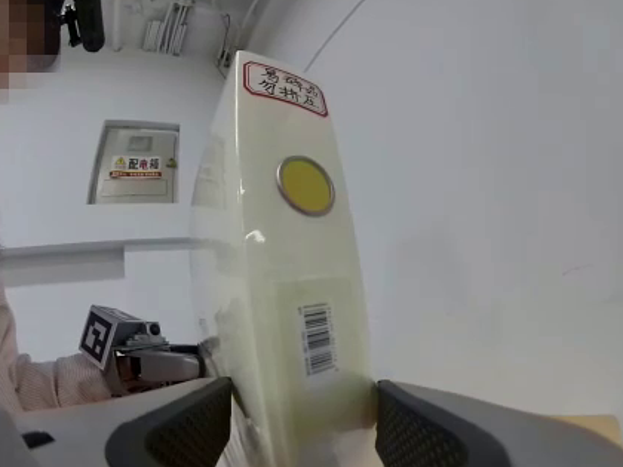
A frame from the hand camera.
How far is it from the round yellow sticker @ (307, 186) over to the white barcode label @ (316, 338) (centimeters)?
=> Roughly 6.0 centimeters in a straight line.
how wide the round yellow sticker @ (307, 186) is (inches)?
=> The round yellow sticker @ (307, 186): about 1.1 inches.
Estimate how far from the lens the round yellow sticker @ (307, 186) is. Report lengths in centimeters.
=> Around 8.8 centimeters.
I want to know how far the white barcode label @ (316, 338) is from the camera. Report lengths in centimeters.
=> Roughly 8.1 centimeters.
